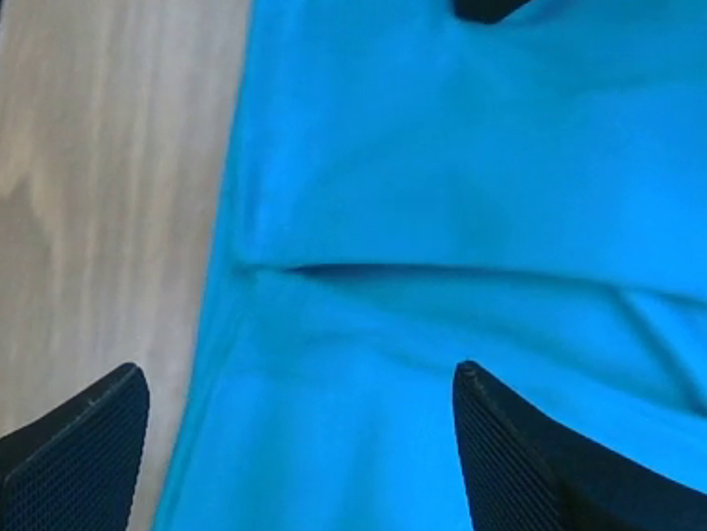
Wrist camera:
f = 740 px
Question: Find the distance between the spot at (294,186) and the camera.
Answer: 0.224 m.

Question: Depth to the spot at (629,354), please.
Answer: I'd say 0.224 m.

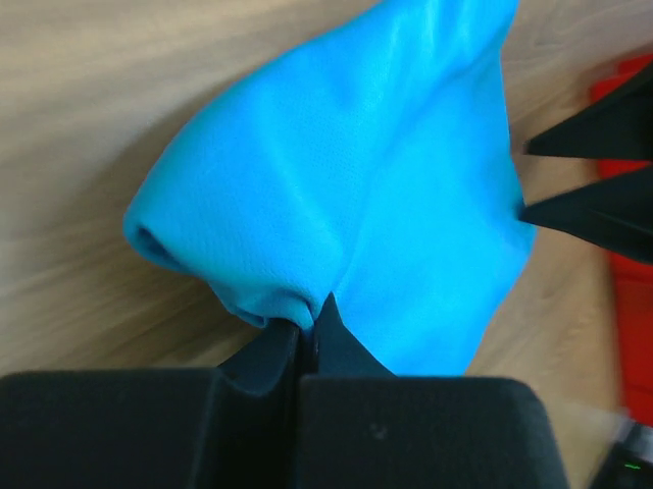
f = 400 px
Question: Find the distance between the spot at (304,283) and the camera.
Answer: 0.129 m.

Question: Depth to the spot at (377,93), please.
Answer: I'd say 0.172 m.

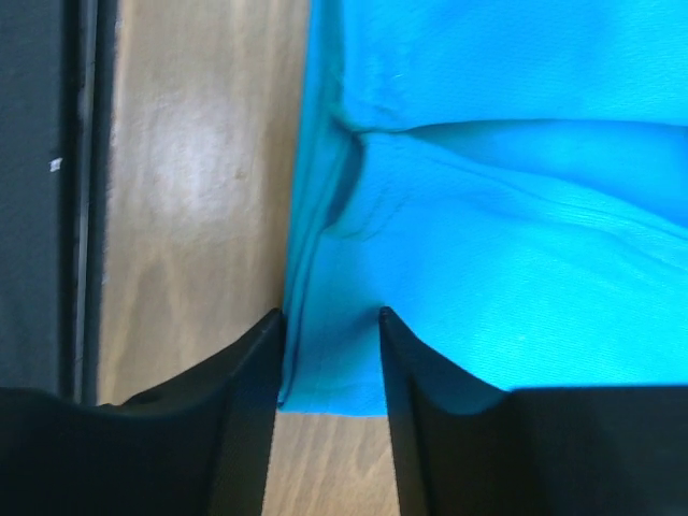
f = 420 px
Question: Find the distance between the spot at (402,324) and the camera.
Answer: 0.127 m.

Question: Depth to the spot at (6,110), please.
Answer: I'd say 0.116 m.

